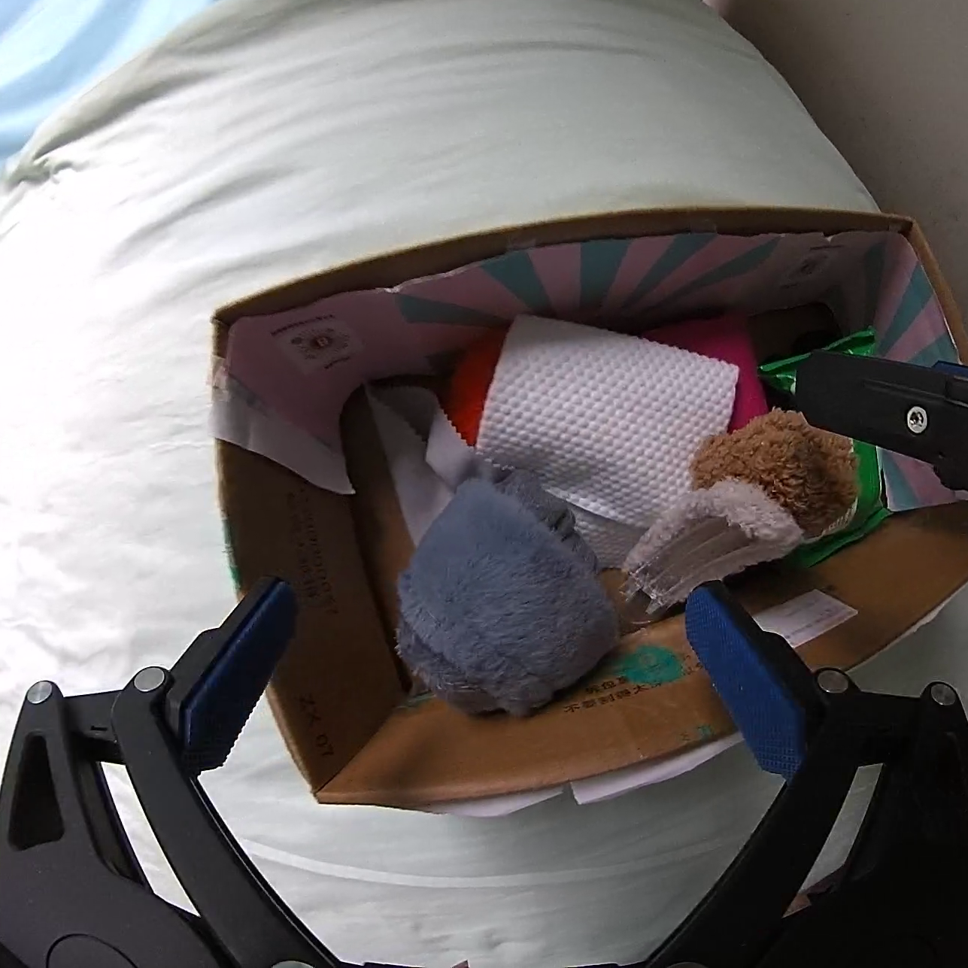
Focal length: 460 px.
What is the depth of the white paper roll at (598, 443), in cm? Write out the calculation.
Real span ≈ 7.8 cm
Edges: (484, 410), (687, 469)
Span in pixels = √((687 - 484)² + (469 - 410)²) = 211 px
Distance = focal length · real span / span in pixels = 460 · 7.8 / 211 = 17.0 cm
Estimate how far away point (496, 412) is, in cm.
16.2
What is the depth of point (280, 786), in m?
0.201
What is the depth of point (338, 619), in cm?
17.0
